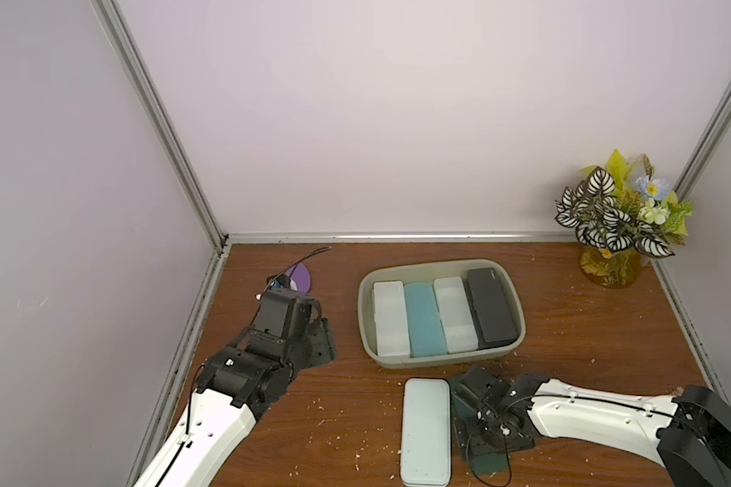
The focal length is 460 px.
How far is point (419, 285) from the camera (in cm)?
109.8
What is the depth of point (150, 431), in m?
0.96
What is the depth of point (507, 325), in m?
1.01
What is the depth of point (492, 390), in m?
0.70
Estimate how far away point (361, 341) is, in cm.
96.1
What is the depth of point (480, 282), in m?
1.08
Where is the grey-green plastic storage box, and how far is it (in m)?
(454, 310), 1.056 m
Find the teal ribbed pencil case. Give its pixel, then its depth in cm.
(425, 328), 103.5 cm
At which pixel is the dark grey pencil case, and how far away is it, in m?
(494, 321), 1.010 m
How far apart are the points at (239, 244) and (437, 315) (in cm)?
58.3
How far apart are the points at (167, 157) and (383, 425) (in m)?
0.76
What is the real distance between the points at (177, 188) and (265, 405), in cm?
77.0
